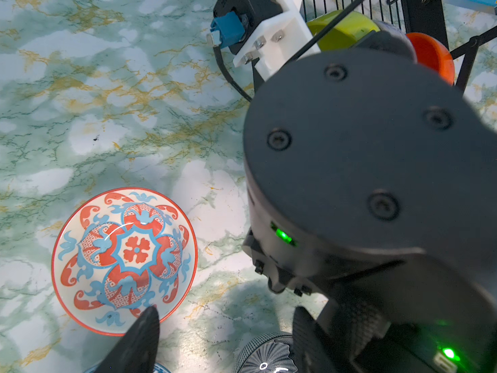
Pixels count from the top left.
Q1. Compute the lateral displacement of the plain orange round plastic bowl seen at [434, 56] from the center of the fingertips. Round it.
A1. Should be 9 inches to the right.

Q2. How far does the arm still need to advance before the fingertips are even with the plain orange round plastic bowl seen at [434, 56]? Round it.
A2. About 9 inches along the axis.

